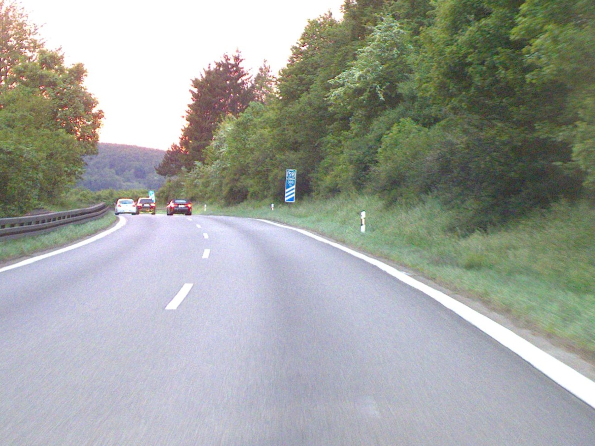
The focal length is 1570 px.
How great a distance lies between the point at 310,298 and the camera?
2287 centimetres

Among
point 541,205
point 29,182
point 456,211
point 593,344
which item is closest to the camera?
point 593,344

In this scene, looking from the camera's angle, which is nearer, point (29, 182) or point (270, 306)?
point (270, 306)

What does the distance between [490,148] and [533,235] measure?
632cm

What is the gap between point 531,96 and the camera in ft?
122

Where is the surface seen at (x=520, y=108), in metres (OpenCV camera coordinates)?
(5.79, -2.96, 40.78)

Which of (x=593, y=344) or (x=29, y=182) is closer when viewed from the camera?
(x=593, y=344)

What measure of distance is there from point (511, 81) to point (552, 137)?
5.79 feet

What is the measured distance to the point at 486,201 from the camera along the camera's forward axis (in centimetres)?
4594

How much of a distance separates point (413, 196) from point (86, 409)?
49705 mm

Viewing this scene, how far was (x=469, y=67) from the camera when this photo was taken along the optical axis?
3903cm

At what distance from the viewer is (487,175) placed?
4240cm

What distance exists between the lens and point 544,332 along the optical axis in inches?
689

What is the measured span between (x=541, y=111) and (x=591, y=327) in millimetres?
20526

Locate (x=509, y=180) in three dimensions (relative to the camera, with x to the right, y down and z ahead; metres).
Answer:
(5.67, -1.13, 42.00)

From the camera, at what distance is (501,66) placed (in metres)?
37.3

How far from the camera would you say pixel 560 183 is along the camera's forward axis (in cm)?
3787

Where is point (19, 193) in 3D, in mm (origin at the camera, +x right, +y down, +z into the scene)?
(-12275, -1319, 69914)

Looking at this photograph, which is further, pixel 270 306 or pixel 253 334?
pixel 270 306

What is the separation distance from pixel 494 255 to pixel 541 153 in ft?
30.6

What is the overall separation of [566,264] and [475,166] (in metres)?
24.7

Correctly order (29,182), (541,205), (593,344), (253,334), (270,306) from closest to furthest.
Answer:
(593,344)
(253,334)
(270,306)
(541,205)
(29,182)

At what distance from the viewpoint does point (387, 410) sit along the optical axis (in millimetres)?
10956
